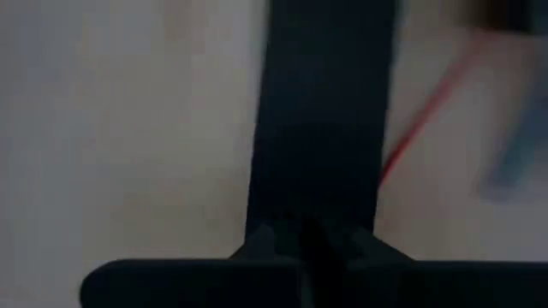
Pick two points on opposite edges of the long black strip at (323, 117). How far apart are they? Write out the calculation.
Physical size: about 4.5 cm
Edge pixels: (260, 111), (383, 123)
Size in the image = sqrt((383 - 260)^2 + (123 - 111)^2) = 124 px
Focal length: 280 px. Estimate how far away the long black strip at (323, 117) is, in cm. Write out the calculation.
Depth = focal length * physical size / size in the image = 280 * 4.5 / 124 = 10.2 cm
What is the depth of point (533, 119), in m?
0.10
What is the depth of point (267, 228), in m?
0.07
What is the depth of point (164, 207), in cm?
10.7
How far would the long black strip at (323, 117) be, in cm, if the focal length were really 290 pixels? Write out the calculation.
Depth = focal length * physical size / size in the image = 290 * 4.5 / 124 = 10.5 cm
